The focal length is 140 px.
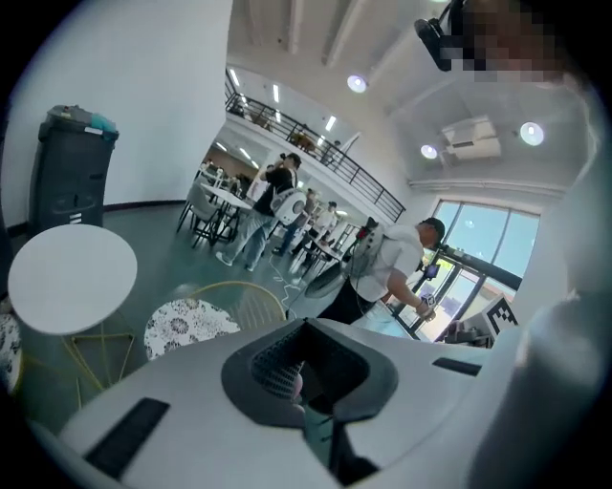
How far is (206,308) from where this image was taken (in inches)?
22.88

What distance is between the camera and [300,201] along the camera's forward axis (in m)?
1.66

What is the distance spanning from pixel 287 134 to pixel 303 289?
5.11 m

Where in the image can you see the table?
(72,278)

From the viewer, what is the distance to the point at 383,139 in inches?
178.02

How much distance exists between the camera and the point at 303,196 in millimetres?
1654

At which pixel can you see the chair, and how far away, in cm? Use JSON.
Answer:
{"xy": [197, 320], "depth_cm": 51.5}

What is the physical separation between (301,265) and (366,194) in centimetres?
378.8

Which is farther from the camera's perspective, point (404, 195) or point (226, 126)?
point (404, 195)

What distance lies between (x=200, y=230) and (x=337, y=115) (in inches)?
248.78

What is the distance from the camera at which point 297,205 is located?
1.67 meters

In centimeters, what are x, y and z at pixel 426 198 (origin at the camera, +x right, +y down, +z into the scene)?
(459.4, -182.1, 441.2)

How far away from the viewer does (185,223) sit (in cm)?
199.1

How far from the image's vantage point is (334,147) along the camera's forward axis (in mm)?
4593

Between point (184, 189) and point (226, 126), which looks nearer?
point (184, 189)

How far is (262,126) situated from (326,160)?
8.535 feet

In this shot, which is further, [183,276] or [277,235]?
[277,235]

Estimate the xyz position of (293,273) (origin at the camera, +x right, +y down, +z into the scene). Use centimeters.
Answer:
(-26.2, 55.5, 282.1)

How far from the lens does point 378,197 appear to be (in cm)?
513.3
